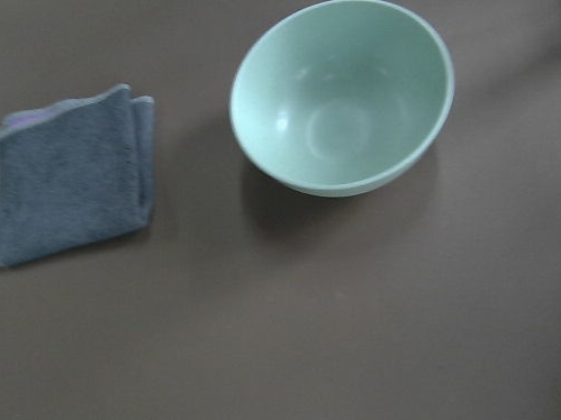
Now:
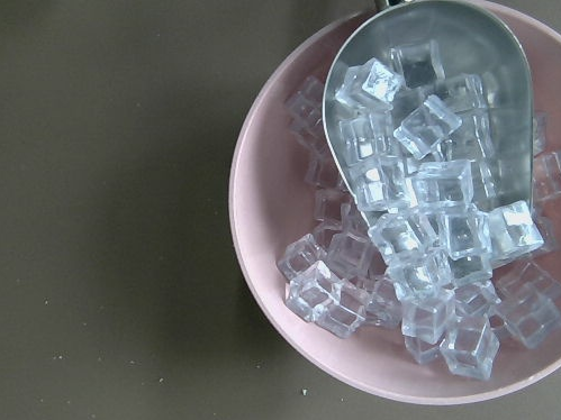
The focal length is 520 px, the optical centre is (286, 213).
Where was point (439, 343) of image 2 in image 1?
out of view
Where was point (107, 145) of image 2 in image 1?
[555, 348]
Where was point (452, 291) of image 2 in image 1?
out of view
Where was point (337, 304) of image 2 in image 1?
out of view
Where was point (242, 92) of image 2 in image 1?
out of view
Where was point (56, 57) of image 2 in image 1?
[455, 259]
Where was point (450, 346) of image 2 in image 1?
out of view
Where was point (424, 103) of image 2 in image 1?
out of view
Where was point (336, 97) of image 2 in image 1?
out of view
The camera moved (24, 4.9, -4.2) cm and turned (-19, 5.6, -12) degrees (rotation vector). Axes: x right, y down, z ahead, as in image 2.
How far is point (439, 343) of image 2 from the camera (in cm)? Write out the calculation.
Match in image 1: out of view, so can't triangulate
Depth ≈ 27.1 cm
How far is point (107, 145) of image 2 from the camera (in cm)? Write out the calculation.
Match in image 1: (555, 348)
Lens distortion: small
Without the rotation = (555, 348) rotated by (19, -5.6, 12) degrees = (470, 215)
Shift in x = 470 - 107 = 363 px
Pixels from centre = 470 - 286 = 184 px
Depth = (focal length × move right - pixels from centre × move ahead) / shift = (520 × 24 - 184 × (-4.2)) / 363 = (12480 - (-772.8)) / 363 = 13252.8 / 363 = 36.5 cm
